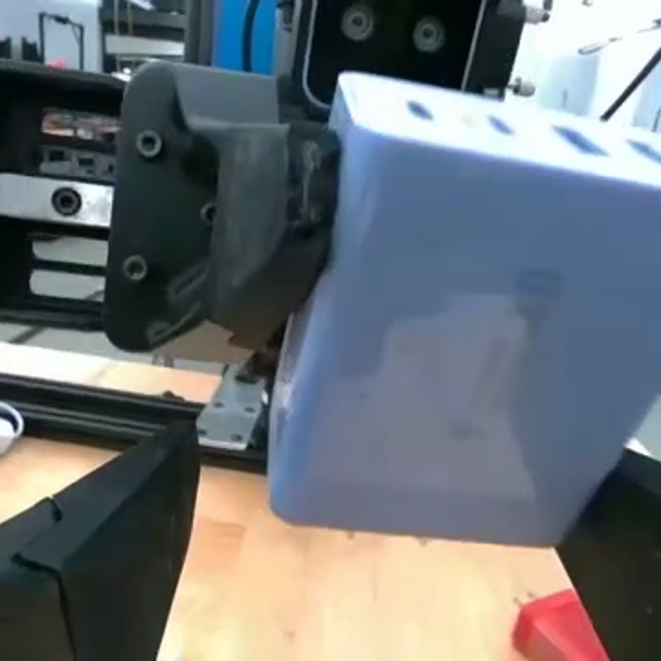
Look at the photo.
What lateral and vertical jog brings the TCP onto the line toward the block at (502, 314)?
Right: 1.3 centimeters; up: 3.4 centimeters
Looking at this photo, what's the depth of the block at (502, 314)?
6.9 centimeters
